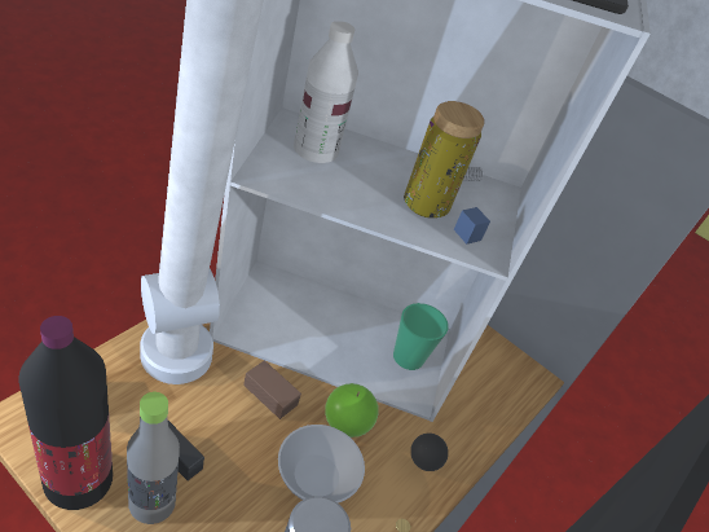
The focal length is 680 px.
The direct distance between the ball at 428,452 and the cup at 423,325 works out to 230 millimetres.
The distance from the camera to the block at 272,388 is 996 millimetres.
Measured point to point, the block at 272,388 and the point at 120,312 are 1339 millimetres apart.
The depth of the cup at 423,325 is 1122 millimetres.
The z-distance from the camera to the ball at 428,452 is 962 millimetres.
As the crow flies, the point at 453,515 to the point at 185,440 is 867 millimetres.
Measured from the camera, the farther of the point at 120,312 and the point at 453,515 is the point at 120,312.
